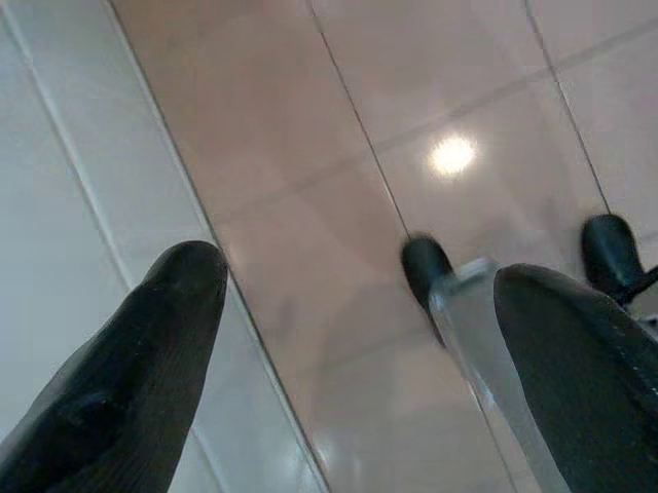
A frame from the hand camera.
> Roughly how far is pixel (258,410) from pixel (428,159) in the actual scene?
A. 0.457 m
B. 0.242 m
A. 0.457 m
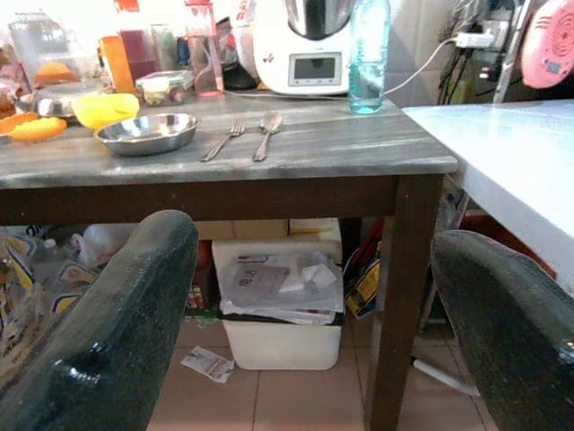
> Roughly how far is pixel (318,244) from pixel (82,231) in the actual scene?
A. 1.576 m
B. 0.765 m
B. 0.765 m
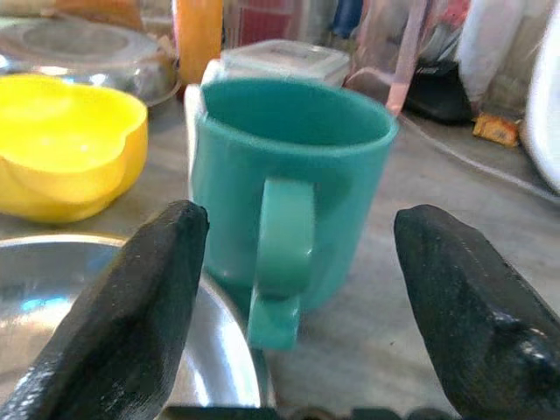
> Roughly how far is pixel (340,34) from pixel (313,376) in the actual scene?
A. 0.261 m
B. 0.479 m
B. 0.479 m
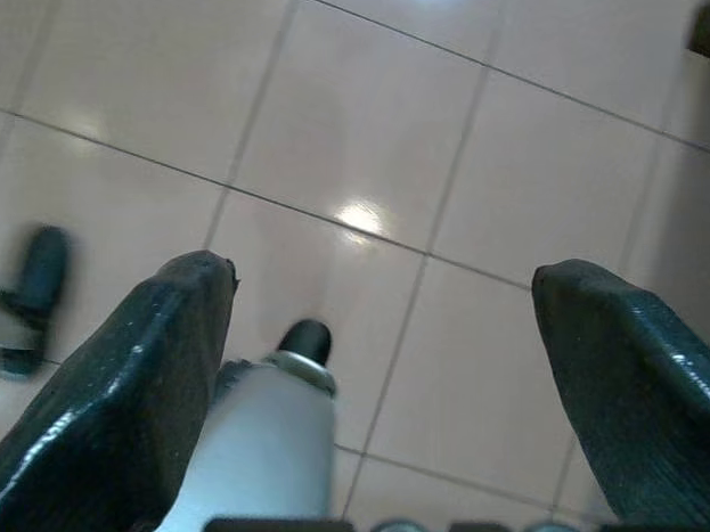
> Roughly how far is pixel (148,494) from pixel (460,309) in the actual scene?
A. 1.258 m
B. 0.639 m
B. 0.639 m
